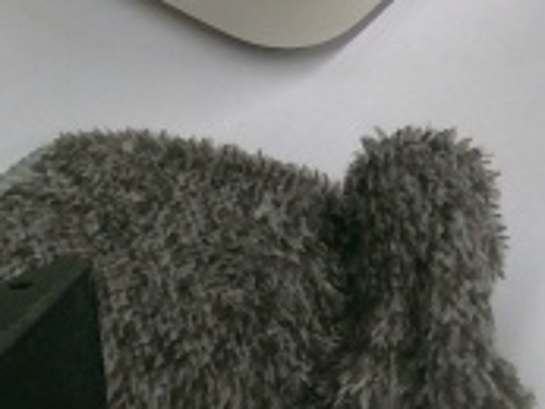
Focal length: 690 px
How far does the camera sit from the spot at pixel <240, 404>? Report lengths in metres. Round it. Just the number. 0.13
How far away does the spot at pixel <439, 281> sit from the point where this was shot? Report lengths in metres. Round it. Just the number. 0.12
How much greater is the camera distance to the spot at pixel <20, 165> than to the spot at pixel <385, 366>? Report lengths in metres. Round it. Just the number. 0.04
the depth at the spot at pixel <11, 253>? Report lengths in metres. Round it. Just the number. 0.14
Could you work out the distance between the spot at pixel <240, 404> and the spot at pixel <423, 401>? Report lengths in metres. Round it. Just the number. 0.04
